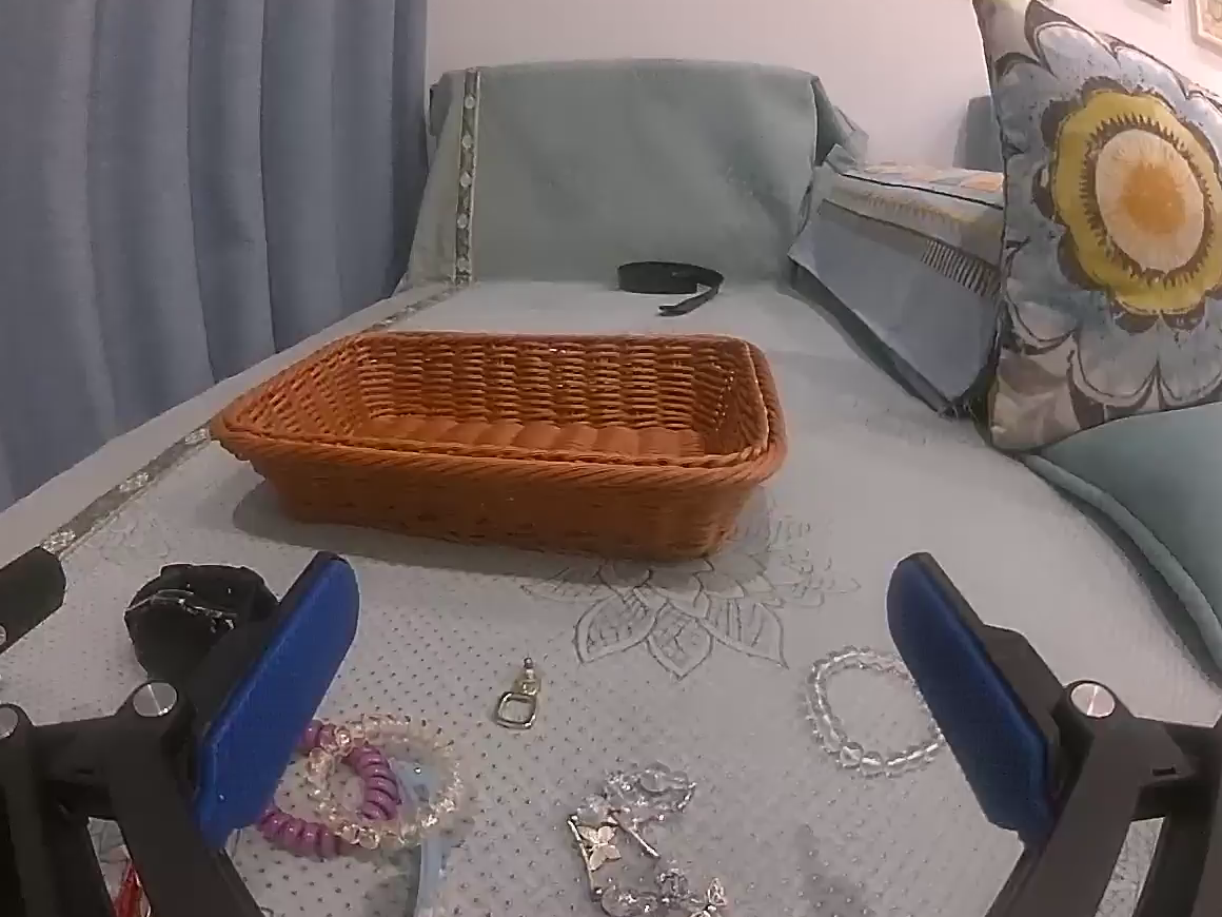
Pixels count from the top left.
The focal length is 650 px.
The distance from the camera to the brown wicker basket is 386 millimeters.
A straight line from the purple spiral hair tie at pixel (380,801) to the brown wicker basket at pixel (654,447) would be 263 millimeters long.
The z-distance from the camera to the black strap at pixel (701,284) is 1109 millimeters.
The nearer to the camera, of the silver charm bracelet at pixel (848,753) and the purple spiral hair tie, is the purple spiral hair tie.
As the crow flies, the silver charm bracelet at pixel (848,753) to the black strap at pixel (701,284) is 975 millimeters.
